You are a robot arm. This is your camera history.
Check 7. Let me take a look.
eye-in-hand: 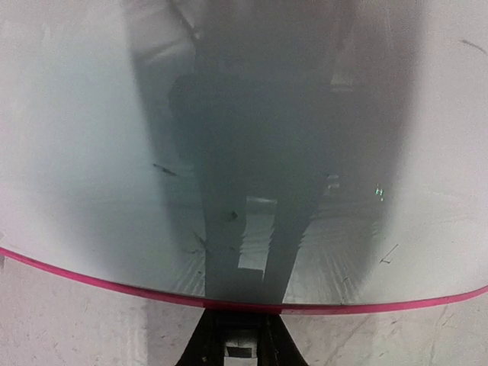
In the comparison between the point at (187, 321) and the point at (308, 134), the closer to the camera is the point at (308, 134).
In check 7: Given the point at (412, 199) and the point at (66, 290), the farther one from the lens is the point at (66, 290).
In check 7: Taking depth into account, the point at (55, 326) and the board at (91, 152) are 11 centimetres apart.
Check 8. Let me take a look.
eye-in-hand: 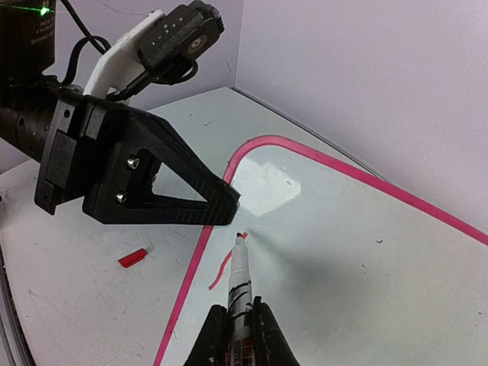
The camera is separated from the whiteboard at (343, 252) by 14 centimetres.
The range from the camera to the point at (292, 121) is 72 centimetres.
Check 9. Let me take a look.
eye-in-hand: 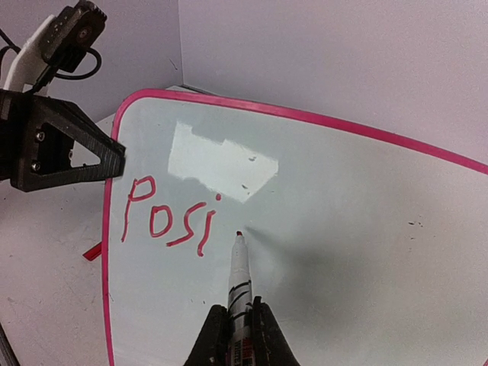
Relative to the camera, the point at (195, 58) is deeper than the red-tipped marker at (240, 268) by 67 centimetres.
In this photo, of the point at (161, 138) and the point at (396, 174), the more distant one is the point at (161, 138).
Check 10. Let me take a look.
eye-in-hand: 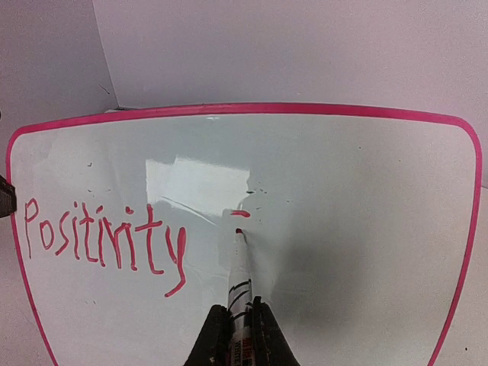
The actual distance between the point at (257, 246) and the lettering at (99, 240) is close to 10 centimetres.
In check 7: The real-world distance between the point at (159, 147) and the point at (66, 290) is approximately 10 centimetres.
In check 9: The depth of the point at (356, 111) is 55 centimetres.
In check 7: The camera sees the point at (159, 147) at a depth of 7 centimetres.
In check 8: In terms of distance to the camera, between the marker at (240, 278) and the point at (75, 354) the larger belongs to the point at (75, 354).
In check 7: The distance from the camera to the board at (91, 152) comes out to 7 centimetres.
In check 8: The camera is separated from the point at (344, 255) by 14 centimetres.
